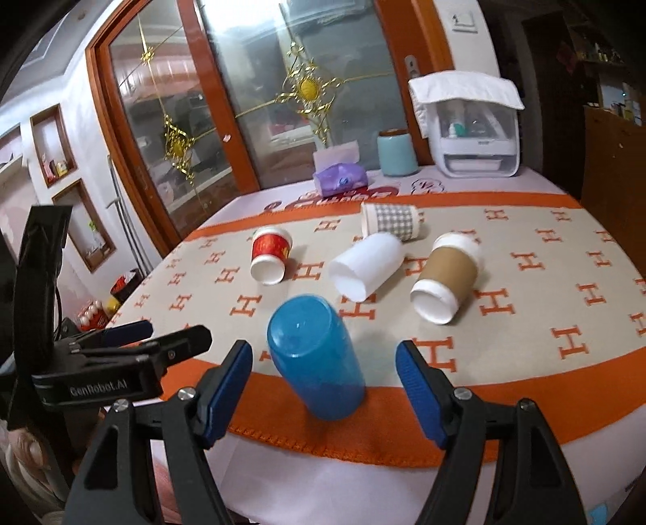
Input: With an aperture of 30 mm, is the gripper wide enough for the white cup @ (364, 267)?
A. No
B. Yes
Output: A.
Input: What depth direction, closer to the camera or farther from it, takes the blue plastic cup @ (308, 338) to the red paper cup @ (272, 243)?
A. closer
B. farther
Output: B.
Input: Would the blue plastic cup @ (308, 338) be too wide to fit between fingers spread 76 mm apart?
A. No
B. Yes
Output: A.
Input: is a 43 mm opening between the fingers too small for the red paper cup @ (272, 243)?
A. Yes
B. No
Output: A.
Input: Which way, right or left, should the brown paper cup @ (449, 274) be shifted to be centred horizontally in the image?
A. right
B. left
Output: B.
